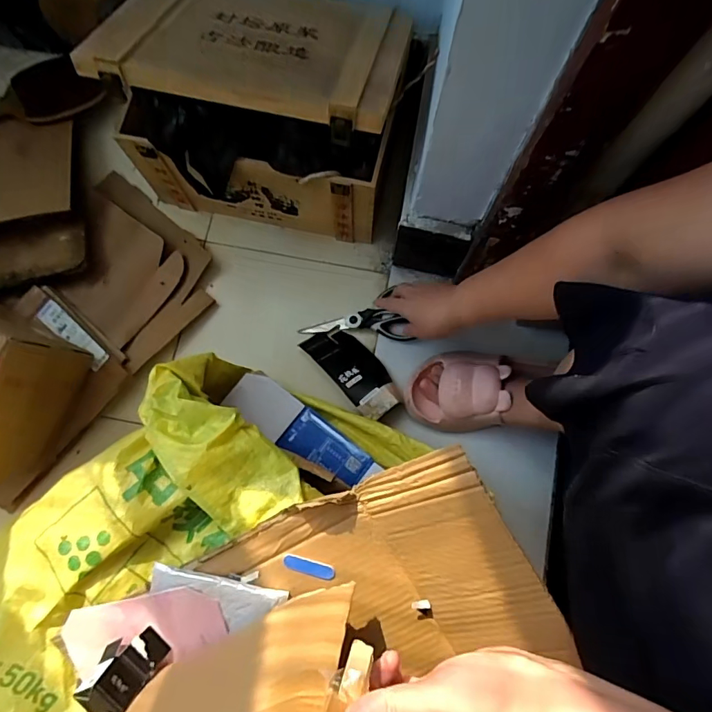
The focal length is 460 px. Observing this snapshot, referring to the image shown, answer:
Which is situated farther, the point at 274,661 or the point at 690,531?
the point at 274,661

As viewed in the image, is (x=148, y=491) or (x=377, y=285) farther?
(x=377, y=285)

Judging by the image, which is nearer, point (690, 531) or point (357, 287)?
point (690, 531)

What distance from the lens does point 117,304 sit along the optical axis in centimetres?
70.1

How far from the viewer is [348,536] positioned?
0.41m

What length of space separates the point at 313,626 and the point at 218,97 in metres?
0.53

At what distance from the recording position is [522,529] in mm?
637

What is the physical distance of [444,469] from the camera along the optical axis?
0.36 meters

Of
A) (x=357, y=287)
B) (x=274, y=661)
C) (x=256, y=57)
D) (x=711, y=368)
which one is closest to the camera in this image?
(x=711, y=368)

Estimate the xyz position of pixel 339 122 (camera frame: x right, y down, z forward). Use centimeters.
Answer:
(-1.8, -25.3, 50.7)

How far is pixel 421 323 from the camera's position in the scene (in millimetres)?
579

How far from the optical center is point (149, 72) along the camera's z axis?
20.20 inches

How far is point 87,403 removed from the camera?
656mm

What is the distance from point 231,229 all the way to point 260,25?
0.910 ft

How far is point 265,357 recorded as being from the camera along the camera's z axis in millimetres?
702

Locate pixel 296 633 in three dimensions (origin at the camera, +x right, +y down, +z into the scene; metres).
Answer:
(-0.045, 0.207, 0.335)

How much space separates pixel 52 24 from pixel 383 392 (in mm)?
807

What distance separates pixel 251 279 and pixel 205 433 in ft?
1.09

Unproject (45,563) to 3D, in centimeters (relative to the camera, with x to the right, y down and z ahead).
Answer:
(-31.7, 21.2, 45.9)

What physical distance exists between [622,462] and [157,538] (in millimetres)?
452

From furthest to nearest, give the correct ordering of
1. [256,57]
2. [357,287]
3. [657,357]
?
[357,287]
[256,57]
[657,357]

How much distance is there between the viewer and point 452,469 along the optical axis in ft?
1.18

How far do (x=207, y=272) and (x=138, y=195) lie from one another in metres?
0.19
